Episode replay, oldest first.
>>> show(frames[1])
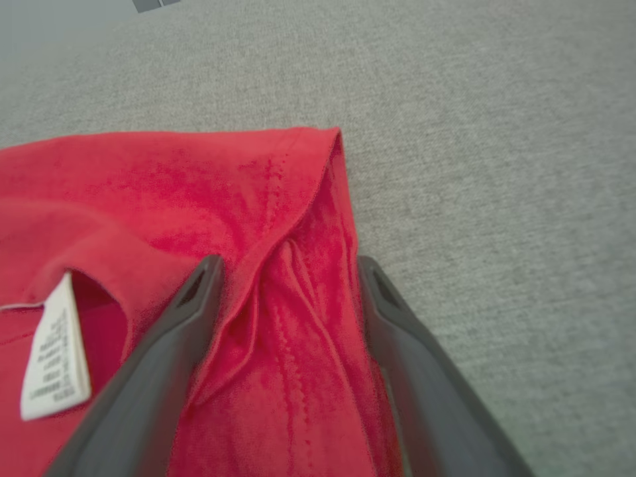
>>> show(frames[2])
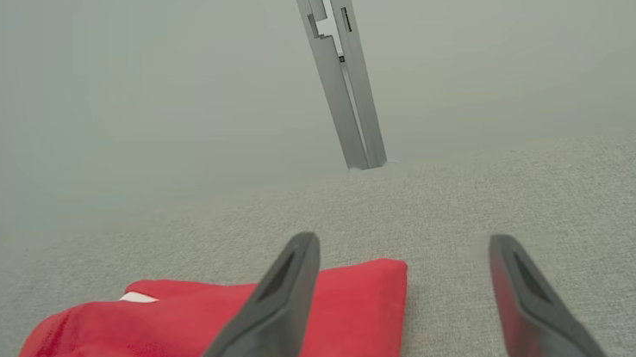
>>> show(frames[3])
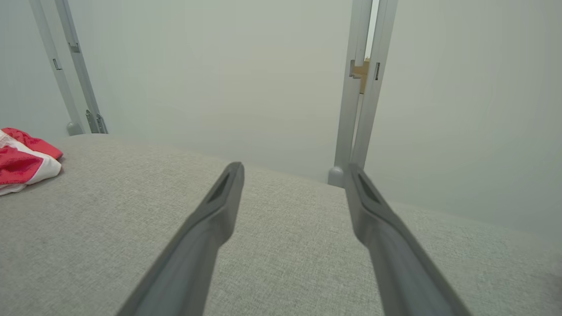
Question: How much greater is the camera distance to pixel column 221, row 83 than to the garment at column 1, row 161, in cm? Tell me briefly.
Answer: Pixel column 221, row 83 sits 37.0 centimeters further back.

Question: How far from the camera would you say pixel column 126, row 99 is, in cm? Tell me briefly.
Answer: Maybe 87.7 centimeters.

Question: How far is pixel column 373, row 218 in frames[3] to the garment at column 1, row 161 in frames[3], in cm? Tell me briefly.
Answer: It comes to 44.9 centimeters.

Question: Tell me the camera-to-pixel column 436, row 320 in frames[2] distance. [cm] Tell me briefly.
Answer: I'd say 23.2 centimeters.

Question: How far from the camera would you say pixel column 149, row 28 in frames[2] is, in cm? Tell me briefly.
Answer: Around 74.4 centimeters.

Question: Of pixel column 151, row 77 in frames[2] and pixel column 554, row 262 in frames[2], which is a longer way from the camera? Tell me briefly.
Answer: Pixel column 151, row 77 in frames[2] is the more distant one.

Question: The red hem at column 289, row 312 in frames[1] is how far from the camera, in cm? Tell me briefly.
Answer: It's roughly 9.1 centimeters from the lens.

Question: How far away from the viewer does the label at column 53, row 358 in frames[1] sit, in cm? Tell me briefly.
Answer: Depth: 7.5 centimeters.

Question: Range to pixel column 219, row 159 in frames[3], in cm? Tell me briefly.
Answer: Depth: 41.2 centimeters.

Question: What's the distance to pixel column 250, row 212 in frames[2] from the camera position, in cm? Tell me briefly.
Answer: Roughly 42.8 centimeters.

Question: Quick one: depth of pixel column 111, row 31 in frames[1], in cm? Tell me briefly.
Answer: About 21.8 centimeters from the camera.

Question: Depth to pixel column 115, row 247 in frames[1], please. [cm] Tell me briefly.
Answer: I'd say 9.1 centimeters.

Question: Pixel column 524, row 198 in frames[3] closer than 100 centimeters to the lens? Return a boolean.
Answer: true

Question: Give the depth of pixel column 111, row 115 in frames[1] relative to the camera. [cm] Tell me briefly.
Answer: That's 15.0 centimeters.

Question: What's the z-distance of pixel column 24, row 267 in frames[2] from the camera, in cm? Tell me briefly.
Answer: I'd estimate 47.4 centimeters.

